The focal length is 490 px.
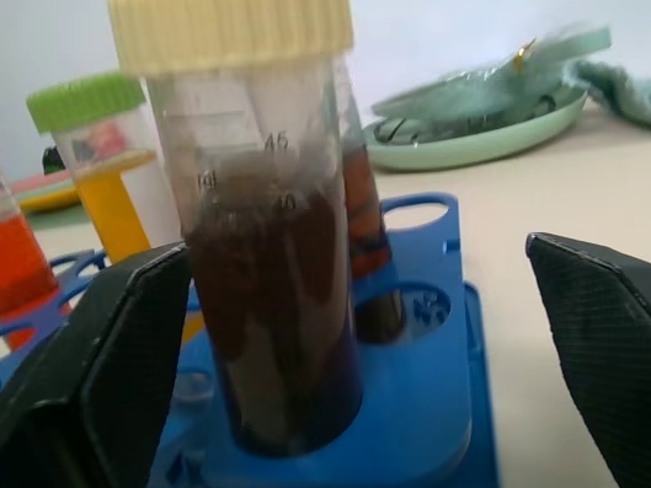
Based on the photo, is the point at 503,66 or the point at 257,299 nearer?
the point at 257,299

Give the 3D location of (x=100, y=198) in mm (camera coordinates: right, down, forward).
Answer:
(-73, -15, 154)

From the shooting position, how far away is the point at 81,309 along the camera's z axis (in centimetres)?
6.7

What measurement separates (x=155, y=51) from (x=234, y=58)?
0.011m

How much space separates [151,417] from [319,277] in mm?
33

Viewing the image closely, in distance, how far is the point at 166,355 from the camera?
0.081 metres

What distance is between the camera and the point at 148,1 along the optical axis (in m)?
0.058

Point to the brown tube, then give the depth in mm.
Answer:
[259,240], 70 mm

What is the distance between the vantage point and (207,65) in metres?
0.060

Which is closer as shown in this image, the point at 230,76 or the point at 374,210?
the point at 230,76

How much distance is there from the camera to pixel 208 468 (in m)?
0.088

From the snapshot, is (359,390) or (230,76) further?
(359,390)

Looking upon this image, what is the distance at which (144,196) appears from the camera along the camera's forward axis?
0.514 feet

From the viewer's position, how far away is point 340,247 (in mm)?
79

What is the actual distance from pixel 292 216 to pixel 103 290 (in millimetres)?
30

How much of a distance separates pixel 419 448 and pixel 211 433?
0.132 ft

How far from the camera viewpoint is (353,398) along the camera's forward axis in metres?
0.089

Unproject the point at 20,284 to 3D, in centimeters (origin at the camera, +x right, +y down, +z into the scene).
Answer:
(-12.1, 1.6, 18.8)
